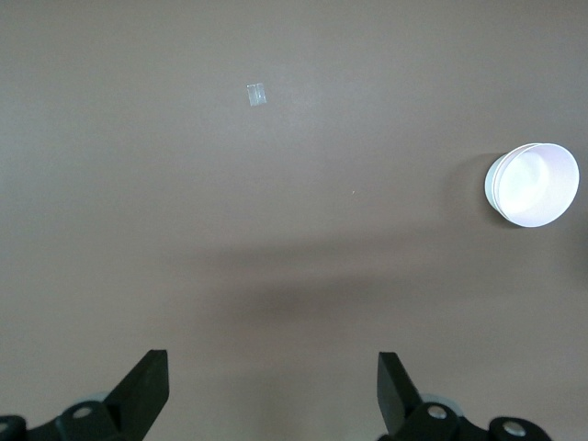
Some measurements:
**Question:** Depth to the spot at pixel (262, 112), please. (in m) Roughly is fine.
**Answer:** 0.53

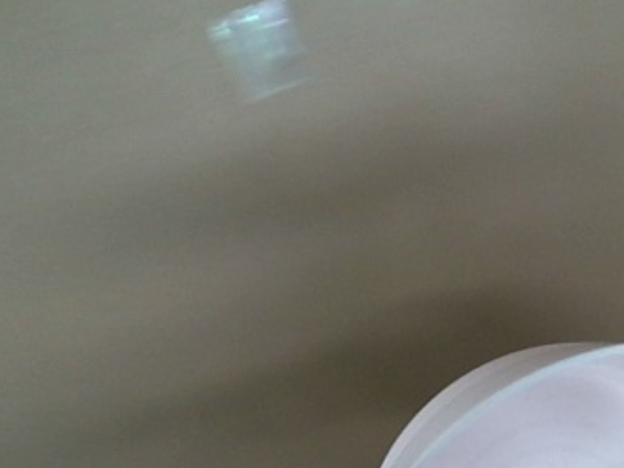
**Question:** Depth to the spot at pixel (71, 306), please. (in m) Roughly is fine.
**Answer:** 0.29

